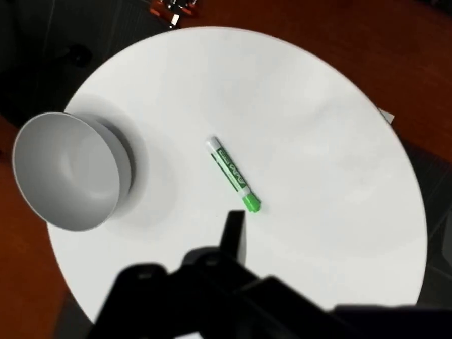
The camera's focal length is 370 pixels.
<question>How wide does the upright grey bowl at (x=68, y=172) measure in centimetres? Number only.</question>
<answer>18</answer>
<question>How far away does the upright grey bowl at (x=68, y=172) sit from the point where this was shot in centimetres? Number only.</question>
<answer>59</answer>
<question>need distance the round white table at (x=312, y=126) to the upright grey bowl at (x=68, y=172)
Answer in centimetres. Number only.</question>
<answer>40</answer>
